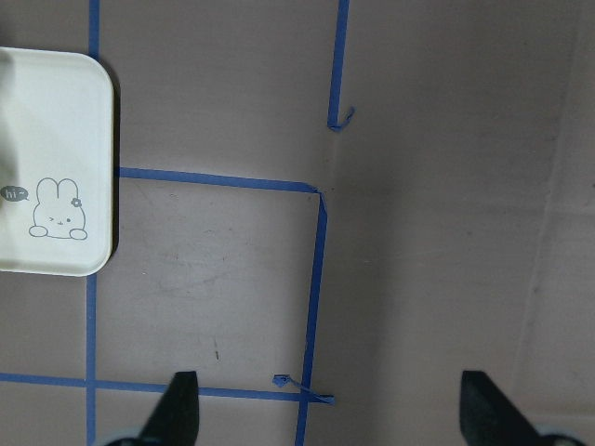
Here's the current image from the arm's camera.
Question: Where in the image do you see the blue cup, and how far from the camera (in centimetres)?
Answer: Not in the image.

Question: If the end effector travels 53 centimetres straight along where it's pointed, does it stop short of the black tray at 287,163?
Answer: No black tray in this image.

